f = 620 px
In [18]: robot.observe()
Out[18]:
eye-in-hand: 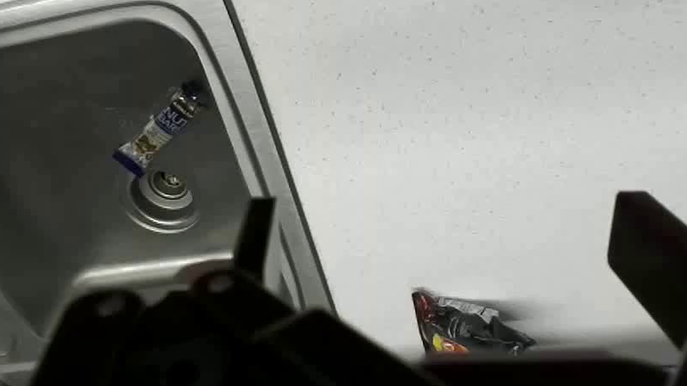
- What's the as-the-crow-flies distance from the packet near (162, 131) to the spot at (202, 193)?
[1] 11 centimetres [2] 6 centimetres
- 1
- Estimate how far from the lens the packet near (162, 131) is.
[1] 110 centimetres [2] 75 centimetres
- 2
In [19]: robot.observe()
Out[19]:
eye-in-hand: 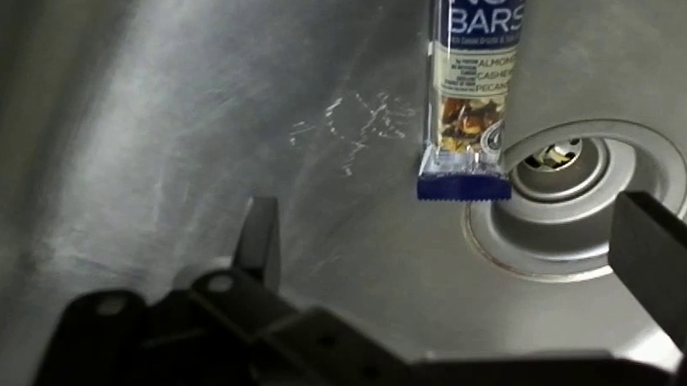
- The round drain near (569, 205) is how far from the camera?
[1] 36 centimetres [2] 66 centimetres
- 1
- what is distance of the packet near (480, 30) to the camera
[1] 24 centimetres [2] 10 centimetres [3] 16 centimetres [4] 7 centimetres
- 1
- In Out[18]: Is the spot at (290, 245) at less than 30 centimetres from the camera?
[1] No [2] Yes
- 1
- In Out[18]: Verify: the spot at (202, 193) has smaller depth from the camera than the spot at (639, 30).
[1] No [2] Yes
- 1
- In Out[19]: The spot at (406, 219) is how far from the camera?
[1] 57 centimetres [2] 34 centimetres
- 2
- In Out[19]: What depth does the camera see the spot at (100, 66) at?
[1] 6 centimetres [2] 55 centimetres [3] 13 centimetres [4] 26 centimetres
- 4
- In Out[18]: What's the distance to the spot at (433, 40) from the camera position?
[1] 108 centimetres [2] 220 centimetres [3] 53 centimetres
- 3
